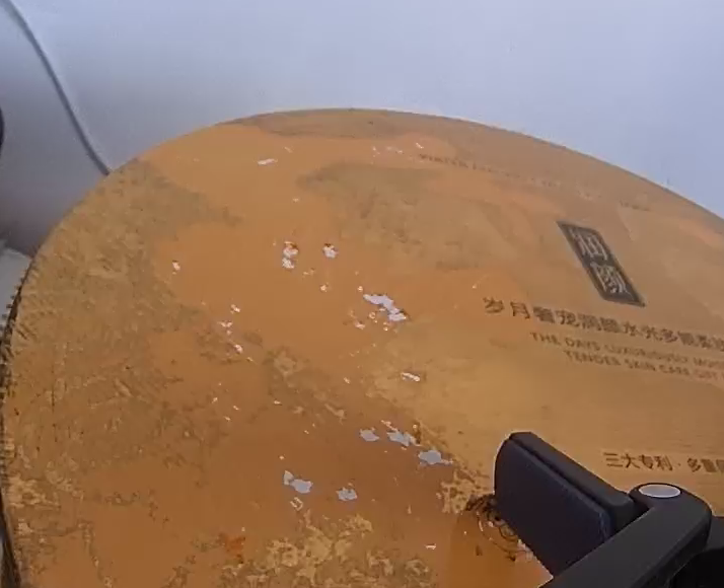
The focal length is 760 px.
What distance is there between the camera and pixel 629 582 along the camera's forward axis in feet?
0.256

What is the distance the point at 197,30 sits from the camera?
0.505 m

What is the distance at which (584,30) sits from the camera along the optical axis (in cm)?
50.3

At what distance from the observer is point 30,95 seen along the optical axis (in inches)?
20.26

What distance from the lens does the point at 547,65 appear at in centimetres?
51.3

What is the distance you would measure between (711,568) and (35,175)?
21.72 inches

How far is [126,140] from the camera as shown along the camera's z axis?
1.754 ft

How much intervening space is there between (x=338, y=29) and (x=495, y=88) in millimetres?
118

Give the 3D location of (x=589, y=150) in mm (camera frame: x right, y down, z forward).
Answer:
(169, -104, 535)

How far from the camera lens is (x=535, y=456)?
129 mm

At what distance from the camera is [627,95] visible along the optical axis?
519 mm

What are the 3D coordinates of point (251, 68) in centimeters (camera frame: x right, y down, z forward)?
(-7.6, -16.0, 51.6)

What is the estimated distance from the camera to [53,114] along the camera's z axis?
521mm

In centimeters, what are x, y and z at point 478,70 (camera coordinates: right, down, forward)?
(8.5, -15.6, 51.6)
